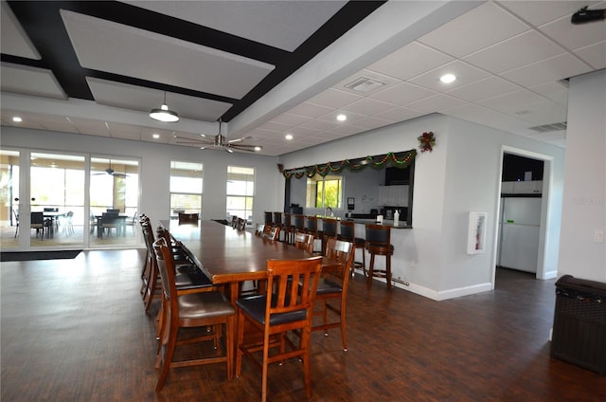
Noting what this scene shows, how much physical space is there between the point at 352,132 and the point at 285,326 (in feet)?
14.1

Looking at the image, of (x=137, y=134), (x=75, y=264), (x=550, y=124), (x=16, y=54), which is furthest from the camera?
(x=137, y=134)

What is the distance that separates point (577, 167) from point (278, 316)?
3.27m

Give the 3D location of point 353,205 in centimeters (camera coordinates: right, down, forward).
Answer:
(158, 13, 912)

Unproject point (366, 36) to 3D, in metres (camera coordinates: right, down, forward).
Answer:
(0.55, -1.42, 2.53)

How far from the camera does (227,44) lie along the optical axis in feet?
10.1

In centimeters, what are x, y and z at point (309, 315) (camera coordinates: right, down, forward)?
(4, 82, 211)

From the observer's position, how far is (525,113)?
3959mm

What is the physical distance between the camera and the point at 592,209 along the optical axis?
284cm

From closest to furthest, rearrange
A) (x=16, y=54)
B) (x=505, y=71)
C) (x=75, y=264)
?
(x=505, y=71) → (x=16, y=54) → (x=75, y=264)

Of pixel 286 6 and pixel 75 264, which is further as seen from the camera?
pixel 75 264

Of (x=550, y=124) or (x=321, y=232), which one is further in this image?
(x=321, y=232)

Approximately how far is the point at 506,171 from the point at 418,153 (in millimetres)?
3832

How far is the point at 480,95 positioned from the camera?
135 inches

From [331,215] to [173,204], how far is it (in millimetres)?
4192

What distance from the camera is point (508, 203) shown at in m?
6.47

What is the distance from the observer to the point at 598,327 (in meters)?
2.51

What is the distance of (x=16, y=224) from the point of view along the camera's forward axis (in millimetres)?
6336

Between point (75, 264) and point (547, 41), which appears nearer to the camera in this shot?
point (547, 41)

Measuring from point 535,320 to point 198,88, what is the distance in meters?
5.42

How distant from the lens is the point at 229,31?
2793 mm

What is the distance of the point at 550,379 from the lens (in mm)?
2393

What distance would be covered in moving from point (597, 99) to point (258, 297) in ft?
12.1
